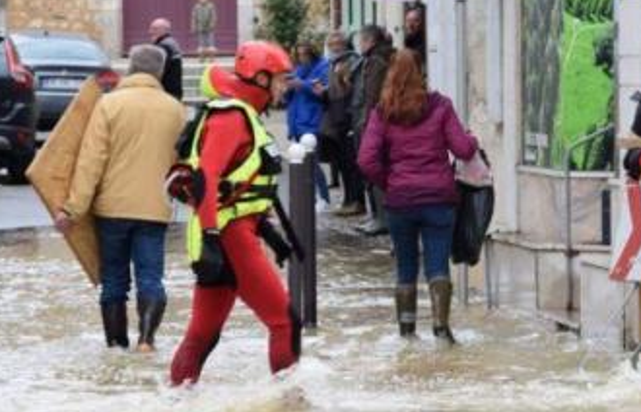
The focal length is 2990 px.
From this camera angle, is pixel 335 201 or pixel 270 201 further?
pixel 335 201

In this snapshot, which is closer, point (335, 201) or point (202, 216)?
point (202, 216)

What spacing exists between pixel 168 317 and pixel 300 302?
1.89 meters

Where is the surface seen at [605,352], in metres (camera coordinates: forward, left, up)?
(15.64, -1.49, -0.77)

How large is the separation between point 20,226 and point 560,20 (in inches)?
367

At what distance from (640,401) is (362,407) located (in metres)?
1.22

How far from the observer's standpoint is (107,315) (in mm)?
16025

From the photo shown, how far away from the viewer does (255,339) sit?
55.2 feet

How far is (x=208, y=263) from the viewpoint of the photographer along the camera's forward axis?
1286 cm

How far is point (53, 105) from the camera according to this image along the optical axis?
37095mm

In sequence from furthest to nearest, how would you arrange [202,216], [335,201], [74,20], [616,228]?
1. [74,20]
2. [335,201]
3. [616,228]
4. [202,216]

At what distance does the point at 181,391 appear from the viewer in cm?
1333

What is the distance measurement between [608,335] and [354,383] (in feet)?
8.00

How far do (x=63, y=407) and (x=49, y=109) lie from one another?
23941 mm

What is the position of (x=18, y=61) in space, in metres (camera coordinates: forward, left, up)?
(32.23, 3.25, 1.56)

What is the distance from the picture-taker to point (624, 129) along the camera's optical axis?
16352mm

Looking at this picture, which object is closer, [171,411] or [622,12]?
[171,411]

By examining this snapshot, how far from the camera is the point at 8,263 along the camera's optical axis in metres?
22.2

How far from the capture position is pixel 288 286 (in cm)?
1745

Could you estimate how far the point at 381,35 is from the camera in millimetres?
24044

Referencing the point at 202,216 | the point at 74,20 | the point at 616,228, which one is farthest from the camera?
the point at 74,20

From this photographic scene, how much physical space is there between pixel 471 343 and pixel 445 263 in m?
0.47

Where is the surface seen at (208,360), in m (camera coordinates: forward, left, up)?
(15.64, 0.58, -0.81)
